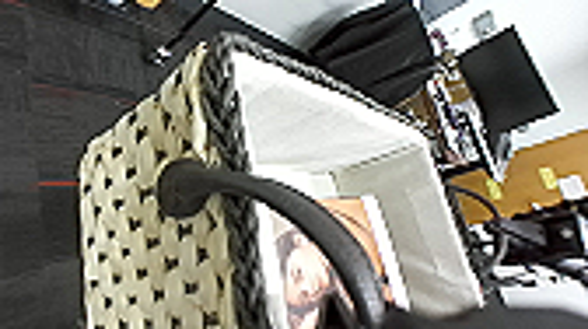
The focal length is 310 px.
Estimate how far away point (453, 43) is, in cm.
252.5
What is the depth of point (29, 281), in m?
0.80
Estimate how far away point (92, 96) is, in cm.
107.5
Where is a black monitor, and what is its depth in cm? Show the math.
Position in the image: (505, 82)
Edges: (480, 46), (522, 123)
Size in the image = √((522 - 480)² + (123 - 46)²) = 88 px
Actual size ≈ 54.2 cm
Distance = focal length × actual size / size in the image = 310 × 54.2 / 88 = 190.9 cm
